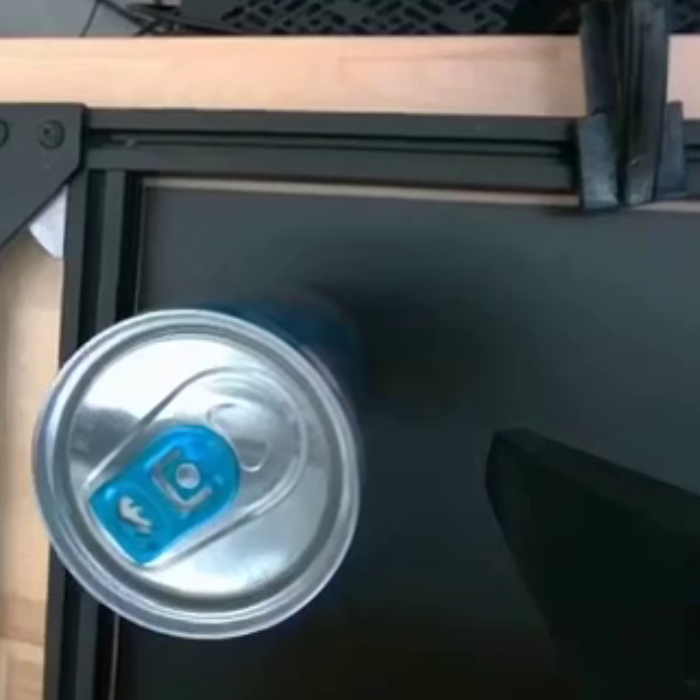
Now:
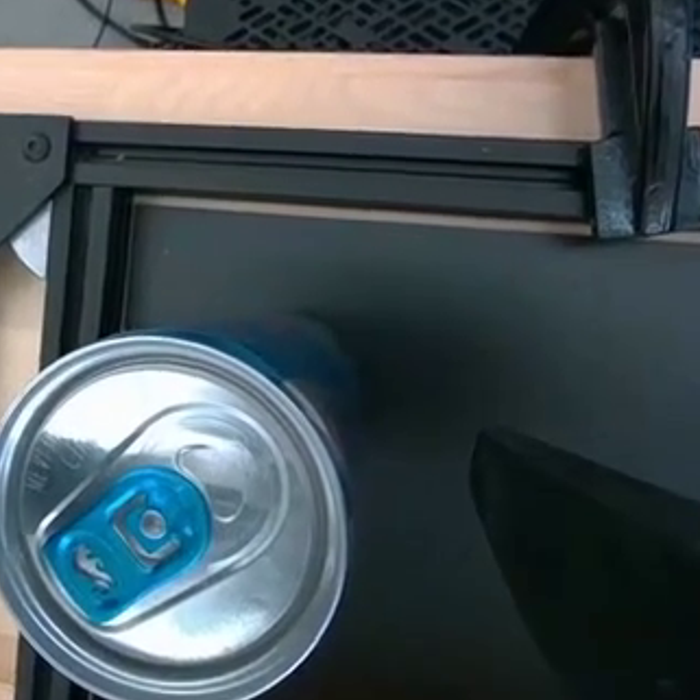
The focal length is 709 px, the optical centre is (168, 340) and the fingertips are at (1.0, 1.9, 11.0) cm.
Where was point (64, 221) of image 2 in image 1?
[79, 204]
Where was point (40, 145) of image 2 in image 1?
[54, 132]
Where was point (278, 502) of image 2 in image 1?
[297, 454]
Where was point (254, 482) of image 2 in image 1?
[277, 436]
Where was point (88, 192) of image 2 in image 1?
[102, 177]
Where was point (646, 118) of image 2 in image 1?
[628, 96]
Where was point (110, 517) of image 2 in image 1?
[149, 471]
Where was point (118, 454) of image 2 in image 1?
[155, 415]
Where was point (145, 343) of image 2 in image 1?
[177, 315]
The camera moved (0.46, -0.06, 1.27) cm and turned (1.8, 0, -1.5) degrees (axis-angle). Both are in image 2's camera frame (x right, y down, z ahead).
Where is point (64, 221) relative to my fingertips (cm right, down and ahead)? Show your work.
Same point in image 1: (79, 204)
Lens distortion: small
With the camera's turn undone = (79, 204) rotated by (-1.8, 0, 1.5) degrees = (83, 225)
Disparity in x = 83 - 64 = 19 px
Pixels from centre = 83 - 168 = -85 px
Depth = (focal length × move right - pixels from centre × move ahead) / disparity = (709 × 0.46 - (-85) × 1.27) / 19 = (326.14 - (-107.95)) / 19 = 434.09 / 19 = 22.8 cm
Right of the camera = (x - centre x) × depth / focal length = (64 - 168) × 22.8 / 709 = -3.3 cm
Down from the camera = (y - centre y) × depth / focal length = (221 - 340) × 22.8 / 709 = -3.8 cm
From the fingertips = (right, down, depth) - fingertips = (-3.3, -3.8, 22.8) - (1.0, 1.9, 11.0) = (-4.3, -5.7, 11.8) cm
If I closed now, would that point be between the fingertips? no
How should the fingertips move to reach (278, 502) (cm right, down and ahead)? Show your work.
Same point in image 1: (297, 454)
Lens distortion: small
With the camera's turn undone = (297, 454) rotated by (-1.8, 0, 1.5) degrees = (294, 480)
Disparity in y = 480 - 502 = -22 px
Pixels from centre = 480 - 340 = 140 px
Depth = (focal length × move down - pixels from centre × move ahead) / disparity = (709 × (-0.06) - 140 × 1.27) / (-22) = (-42.54 - 177.8) / (-22) = -220.34 / (-22) = 10.0 cm
Right of the camera = (x - centre x) × depth / focal length = (278 - 168) × 10.0 / 709 = 1.6 cm
Down from the camera = (y - centre y) × depth / focal length = (502 - 340) × 10.0 / 709 = 2.3 cm
From the fingertips = (right, down, depth) - fingertips = (1.6, 2.3, 10.0) - (1.0, 1.9, 11.0) = (0.6, 0.4, -1.0) cm
If I closed now, would that point be between the fingertips? yes
